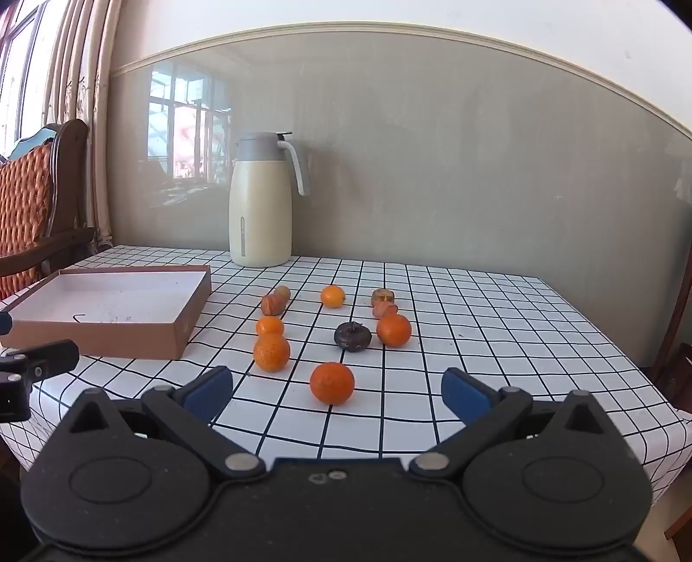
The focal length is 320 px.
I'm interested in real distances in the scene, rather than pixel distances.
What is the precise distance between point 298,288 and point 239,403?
29.2 centimetres

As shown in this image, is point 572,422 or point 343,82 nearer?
point 572,422

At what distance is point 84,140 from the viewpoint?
0.64 meters

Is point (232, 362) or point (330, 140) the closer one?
point (232, 362)

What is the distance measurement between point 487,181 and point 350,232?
0.34 meters

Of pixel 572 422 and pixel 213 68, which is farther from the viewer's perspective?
pixel 213 68

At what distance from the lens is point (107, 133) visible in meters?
0.70

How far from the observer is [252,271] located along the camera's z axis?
61.8 centimetres

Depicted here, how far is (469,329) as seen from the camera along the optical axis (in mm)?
426

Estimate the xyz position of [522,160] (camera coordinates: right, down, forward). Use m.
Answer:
(0.419, -0.303, 0.604)

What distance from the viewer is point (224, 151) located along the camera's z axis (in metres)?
0.69

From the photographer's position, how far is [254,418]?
257 mm

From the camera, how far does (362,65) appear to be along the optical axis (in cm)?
58.3

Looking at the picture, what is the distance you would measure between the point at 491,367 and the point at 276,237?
1.505 feet

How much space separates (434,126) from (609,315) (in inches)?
28.17

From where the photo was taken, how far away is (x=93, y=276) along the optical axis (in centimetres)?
45.9

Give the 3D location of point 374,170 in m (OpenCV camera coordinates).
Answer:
(0.079, -0.267, 0.668)

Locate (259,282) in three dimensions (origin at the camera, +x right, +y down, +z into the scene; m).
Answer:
(-0.139, -0.018, 0.560)

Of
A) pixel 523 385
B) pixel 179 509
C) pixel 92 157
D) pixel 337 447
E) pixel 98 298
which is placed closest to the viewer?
pixel 179 509

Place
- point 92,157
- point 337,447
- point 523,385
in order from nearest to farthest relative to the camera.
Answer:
point 337,447 → point 523,385 → point 92,157

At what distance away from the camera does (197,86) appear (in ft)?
2.09

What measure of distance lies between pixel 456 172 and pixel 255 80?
1.672 ft

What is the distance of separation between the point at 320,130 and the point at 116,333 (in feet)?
1.89
